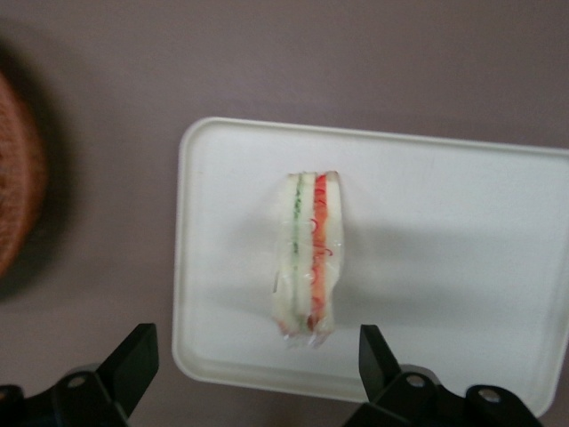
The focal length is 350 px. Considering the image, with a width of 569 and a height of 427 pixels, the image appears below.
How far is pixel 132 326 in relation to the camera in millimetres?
363

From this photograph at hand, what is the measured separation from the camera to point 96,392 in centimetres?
10.0

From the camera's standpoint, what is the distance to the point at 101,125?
0.328 m

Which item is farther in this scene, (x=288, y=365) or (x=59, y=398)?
(x=288, y=365)

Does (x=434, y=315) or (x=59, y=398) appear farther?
(x=434, y=315)

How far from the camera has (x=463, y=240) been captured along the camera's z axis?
0.319 metres

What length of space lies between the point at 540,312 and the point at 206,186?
339 millimetres

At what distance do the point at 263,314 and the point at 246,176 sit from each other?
5.45 inches

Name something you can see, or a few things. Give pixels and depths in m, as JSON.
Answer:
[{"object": "tray", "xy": [444, 268], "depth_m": 0.324}]

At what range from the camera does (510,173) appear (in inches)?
12.04

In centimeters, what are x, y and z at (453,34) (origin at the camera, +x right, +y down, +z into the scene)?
(14.2, -15.6, 29.1)

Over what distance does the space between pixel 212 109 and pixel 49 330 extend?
0.968ft

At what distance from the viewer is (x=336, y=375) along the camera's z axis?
13.86 inches

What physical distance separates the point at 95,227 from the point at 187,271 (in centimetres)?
10.3

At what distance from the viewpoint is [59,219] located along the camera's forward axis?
1.135ft

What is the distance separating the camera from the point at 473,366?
0.339 m

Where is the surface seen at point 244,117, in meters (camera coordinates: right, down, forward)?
(-0.040, -0.093, 0.318)

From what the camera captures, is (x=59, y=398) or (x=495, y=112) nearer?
(x=59, y=398)
